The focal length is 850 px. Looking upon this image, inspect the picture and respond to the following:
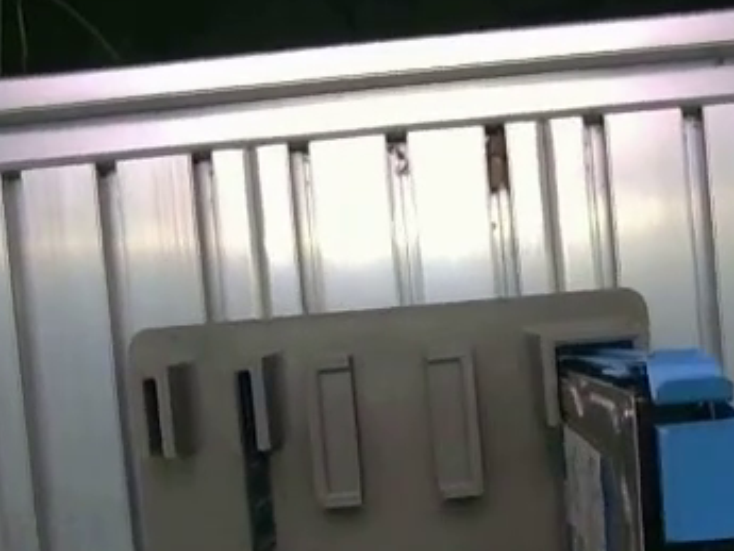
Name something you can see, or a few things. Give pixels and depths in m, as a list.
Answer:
- disk [611, 520]: 0.210 m

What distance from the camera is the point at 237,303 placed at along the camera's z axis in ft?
1.149

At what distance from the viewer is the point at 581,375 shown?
0.818ft

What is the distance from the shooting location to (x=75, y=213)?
360 mm

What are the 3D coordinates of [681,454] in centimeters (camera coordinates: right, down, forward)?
(6.8, 3.8, 17.5)

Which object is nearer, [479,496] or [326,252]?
[479,496]

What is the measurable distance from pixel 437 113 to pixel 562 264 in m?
0.079

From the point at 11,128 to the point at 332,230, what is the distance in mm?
142

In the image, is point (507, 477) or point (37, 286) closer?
point (507, 477)

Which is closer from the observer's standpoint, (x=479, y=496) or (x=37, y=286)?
(x=479, y=496)

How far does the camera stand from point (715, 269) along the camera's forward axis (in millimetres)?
332

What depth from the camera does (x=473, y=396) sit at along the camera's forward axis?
0.321 meters

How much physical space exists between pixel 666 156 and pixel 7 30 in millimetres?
1151

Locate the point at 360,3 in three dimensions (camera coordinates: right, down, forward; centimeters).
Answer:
(-0.6, -37.2, 119.8)

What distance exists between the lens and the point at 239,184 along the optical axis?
35.3 cm

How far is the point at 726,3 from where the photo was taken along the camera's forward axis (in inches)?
45.10

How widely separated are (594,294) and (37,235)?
0.228m

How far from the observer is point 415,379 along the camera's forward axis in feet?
1.088
